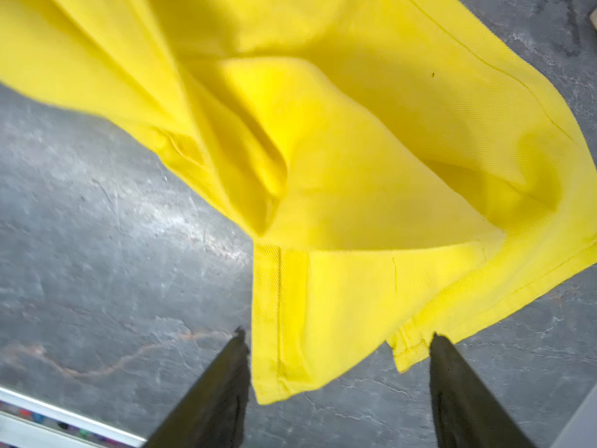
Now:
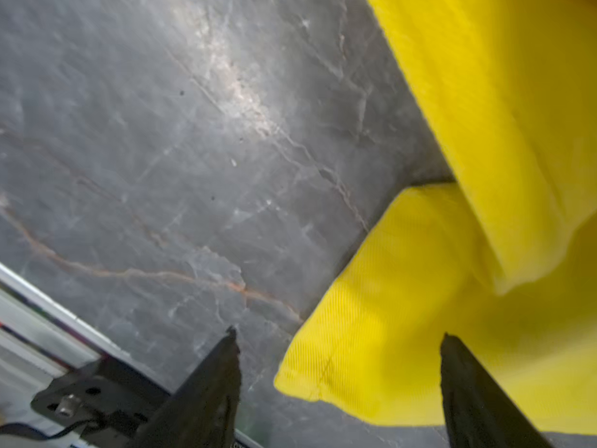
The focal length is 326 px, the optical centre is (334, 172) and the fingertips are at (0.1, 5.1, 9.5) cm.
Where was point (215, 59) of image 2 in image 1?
[119, 215]
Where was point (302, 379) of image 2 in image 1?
[267, 383]
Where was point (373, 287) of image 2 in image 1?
[276, 293]
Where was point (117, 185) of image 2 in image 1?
[97, 303]
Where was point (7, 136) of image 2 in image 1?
[37, 306]
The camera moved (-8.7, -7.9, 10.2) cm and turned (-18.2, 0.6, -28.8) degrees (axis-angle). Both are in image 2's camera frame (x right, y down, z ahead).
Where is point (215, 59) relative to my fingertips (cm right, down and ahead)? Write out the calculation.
Match in image 1: (119, 215)
Lens distortion: small
With the camera's turn undone = (119, 215) rotated by (18.2, -0.6, 28.8) degrees = (133, -4)
Parallax in x = 133 − 215 = -82 px
Pixels from centre = 133 − 334 = -201 px
Depth = (focal length × move right − pixels from centre × move ahead) / parallax = (326 × (-8.7) − (-201) × 10.2) / (-82) = (-2836.2 − (-2050.2)) / (-82) = -786 / (-82) = 9.6 cm
Right of the camera ≈ -3.5 cm
Down from the camera ≈ -3.1 cm
Offset = (right, down, depth) − fingertips = (-3.5, -3.1, 9.6) − (0.1, 5.1, 9.5) = (-3.6, -8.2, 0.1) cm
Between the fingers? no
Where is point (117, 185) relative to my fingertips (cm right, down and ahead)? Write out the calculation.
Match in image 1: (97, 303)
Lens distortion: small, but non-square pixels can throw off triangulation
Depth by eye ≈ 12.0 cm
Right of the camera = (x − centre x) × depth / focal length = (117 − 334) × 12.0 / 326 = -8.0 cm
Down from the camera = (y − centre y) × depth / focal length = (185 − 172) × 12.0 / 326 = 0.5 cm
Offset = (right, down, depth) − fingertips = (-8.0, 0.5, 12.0) − (0.1, 5.1, 9.5) = (-8.1, -4.6, 2.5) cm
Between the fingers? no
